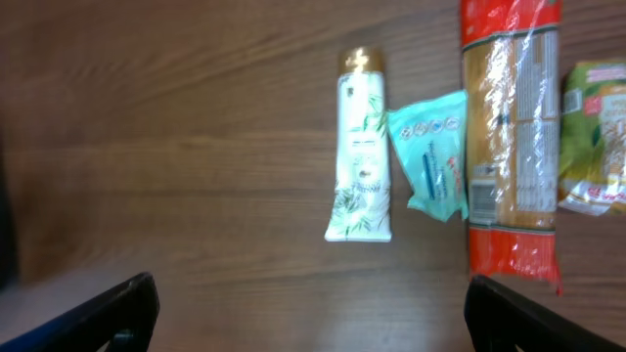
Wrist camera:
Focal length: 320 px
Q: sideways move needed to align with the teal packet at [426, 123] (metres)?
A: 0.118 to the right
Q: Please estimate how far the teal packet lies ahead of the gripper tips along its pointing axis. In metres, please.
A: 0.247
